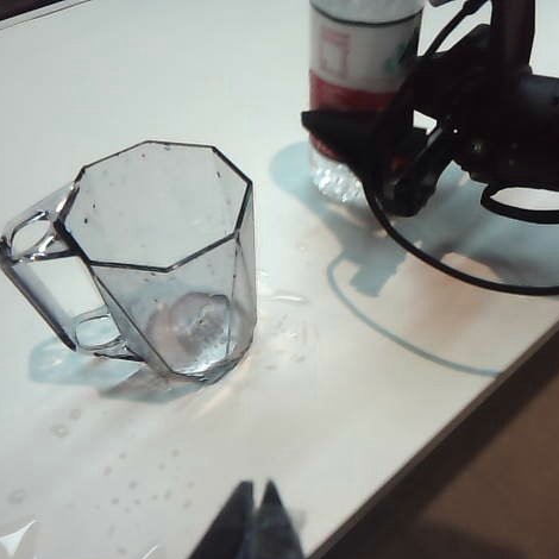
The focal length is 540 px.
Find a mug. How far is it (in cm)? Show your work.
Pixel: (155, 217)
Edge pixels: (127, 149), (127, 358)
Apparent size = 358 − 149 = 209 px
Physical size ≈ 10.5 cm
Distance from the camera = focal length × physical size / apparent size = 540 × 10.5 / 209 = 27.1 cm
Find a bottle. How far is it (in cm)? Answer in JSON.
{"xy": [364, 41], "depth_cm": 27.7}
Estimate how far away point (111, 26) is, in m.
0.538
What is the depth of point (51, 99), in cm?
45.9
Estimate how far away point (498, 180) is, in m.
0.293
